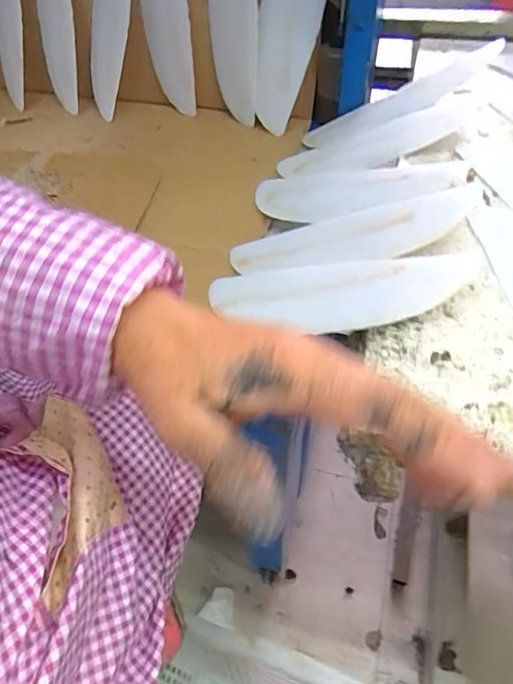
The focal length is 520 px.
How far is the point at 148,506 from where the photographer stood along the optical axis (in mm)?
447

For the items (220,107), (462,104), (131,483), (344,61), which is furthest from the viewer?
(220,107)

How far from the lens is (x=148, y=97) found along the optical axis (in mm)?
683

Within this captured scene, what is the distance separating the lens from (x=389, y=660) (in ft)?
2.89

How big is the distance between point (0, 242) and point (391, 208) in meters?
0.32

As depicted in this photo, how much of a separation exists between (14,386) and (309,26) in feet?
2.13

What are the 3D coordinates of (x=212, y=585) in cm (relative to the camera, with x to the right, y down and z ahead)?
(-8.1, 43.8, 94.3)

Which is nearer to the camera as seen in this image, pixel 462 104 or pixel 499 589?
pixel 462 104

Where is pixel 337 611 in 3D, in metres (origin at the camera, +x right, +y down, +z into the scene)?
(0.139, 0.470, 0.930)

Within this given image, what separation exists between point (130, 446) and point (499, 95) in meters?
0.48

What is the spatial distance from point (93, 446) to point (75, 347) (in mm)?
200

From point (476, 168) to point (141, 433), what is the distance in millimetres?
374

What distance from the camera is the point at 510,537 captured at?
99.5 centimetres

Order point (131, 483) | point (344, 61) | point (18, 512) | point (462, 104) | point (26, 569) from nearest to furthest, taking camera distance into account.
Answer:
point (26, 569), point (18, 512), point (131, 483), point (462, 104), point (344, 61)

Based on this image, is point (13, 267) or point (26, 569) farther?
point (26, 569)

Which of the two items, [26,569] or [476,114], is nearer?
[26,569]

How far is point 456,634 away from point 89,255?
2.861ft

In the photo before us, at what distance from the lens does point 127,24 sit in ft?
2.16

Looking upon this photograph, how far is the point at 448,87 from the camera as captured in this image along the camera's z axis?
515 millimetres

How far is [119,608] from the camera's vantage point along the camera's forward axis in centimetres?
37.0

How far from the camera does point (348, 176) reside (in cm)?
51.2

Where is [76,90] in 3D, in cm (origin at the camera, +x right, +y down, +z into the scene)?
(-25.1, -35.0, 69.4)

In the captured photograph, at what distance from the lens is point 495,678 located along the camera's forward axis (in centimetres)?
86.4
